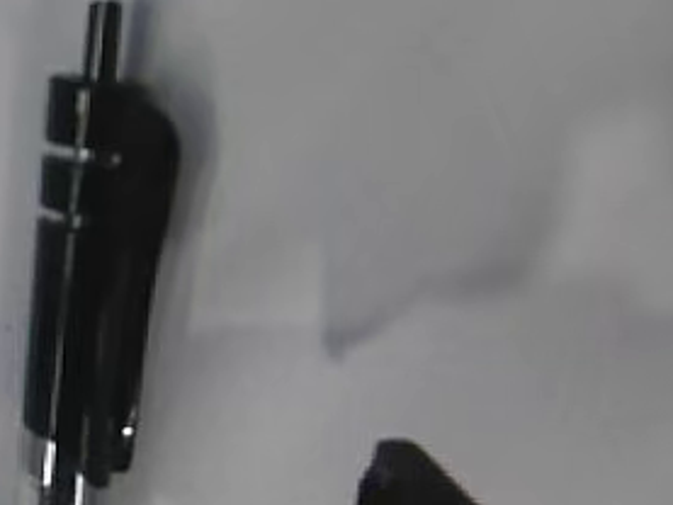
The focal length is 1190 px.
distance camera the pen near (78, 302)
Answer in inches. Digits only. 5.3
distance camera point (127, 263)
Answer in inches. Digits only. 5.3
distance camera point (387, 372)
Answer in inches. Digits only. 6.0
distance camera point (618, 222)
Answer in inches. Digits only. 6.0
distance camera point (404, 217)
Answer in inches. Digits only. 5.8
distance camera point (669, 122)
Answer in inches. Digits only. 6.0
